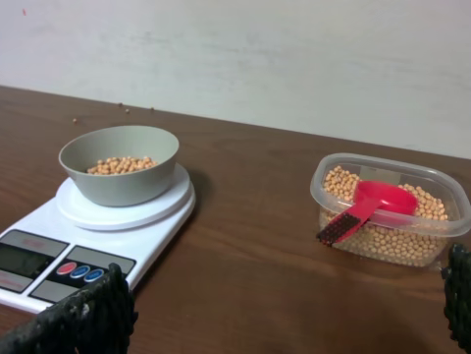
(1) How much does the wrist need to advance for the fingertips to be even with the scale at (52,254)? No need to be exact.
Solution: 164 mm
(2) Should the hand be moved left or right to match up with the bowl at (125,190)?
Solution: Left
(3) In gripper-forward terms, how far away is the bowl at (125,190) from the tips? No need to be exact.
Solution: 205 mm
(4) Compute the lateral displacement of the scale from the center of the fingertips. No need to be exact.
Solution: Left: 211 mm
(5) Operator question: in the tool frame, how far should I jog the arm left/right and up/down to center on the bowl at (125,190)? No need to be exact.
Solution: Left: 151 mm / down: 72 mm
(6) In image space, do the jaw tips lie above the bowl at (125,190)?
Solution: No
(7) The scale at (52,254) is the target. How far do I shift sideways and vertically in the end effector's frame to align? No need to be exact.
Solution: Left: 211 mm / down: 118 mm
